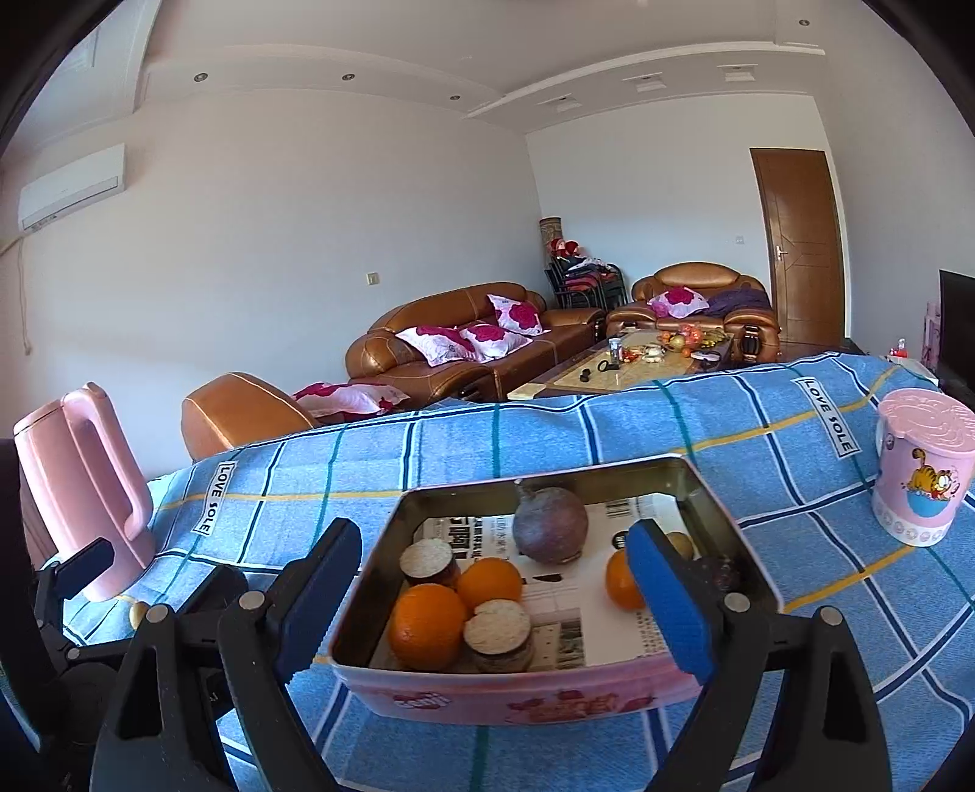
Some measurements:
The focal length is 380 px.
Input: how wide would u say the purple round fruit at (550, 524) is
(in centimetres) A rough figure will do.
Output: 5 centimetres.
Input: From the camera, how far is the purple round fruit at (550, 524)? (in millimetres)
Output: 209 millimetres.
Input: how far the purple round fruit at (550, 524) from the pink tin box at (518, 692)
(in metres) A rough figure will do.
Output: 0.11 metres.
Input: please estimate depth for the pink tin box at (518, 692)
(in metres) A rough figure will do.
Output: 0.11 metres.
